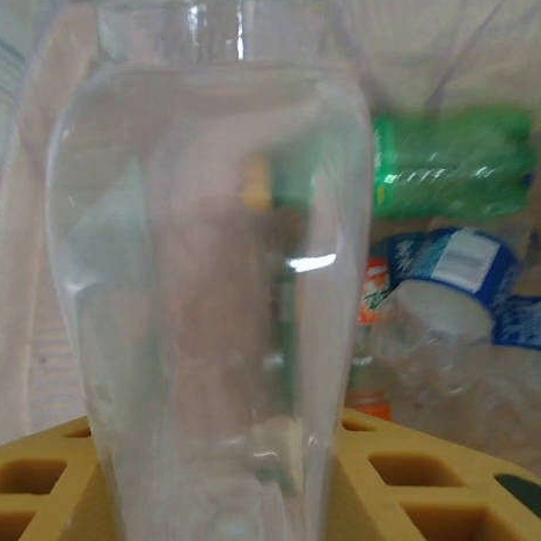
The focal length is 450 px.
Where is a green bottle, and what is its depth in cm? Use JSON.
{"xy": [448, 159], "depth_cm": 24.1}
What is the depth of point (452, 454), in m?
0.068
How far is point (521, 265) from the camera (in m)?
0.294
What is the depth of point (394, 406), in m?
0.292
